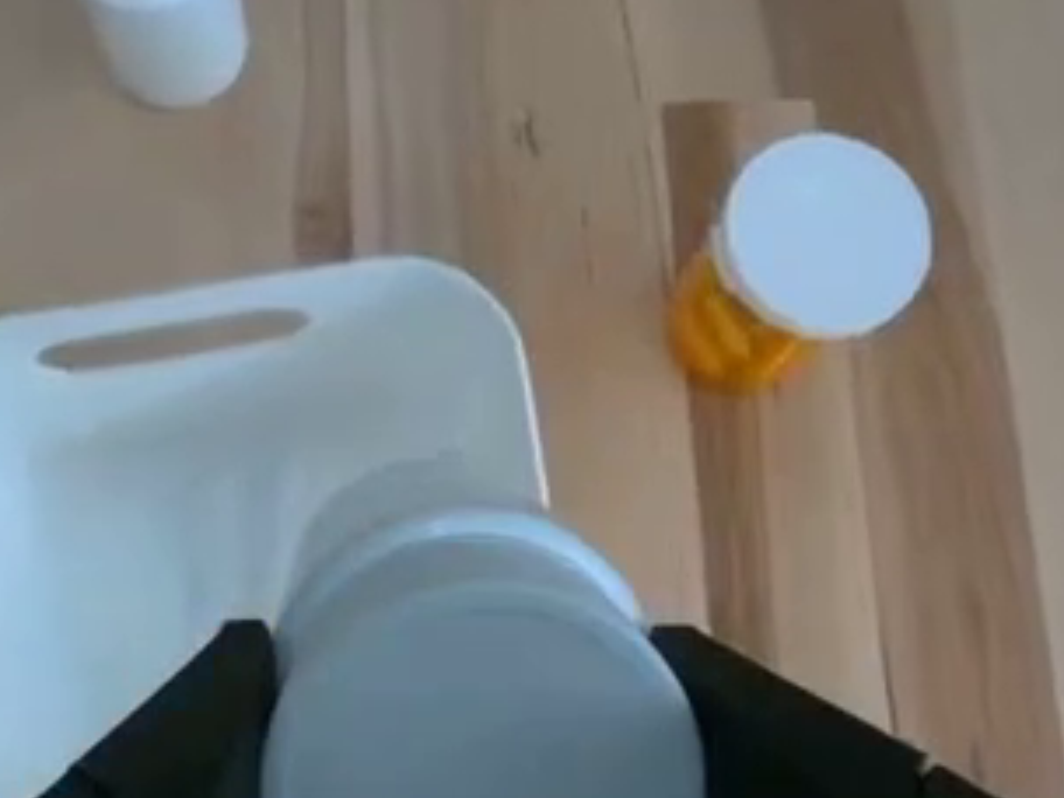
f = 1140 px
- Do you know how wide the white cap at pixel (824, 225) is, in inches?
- 1.8in.
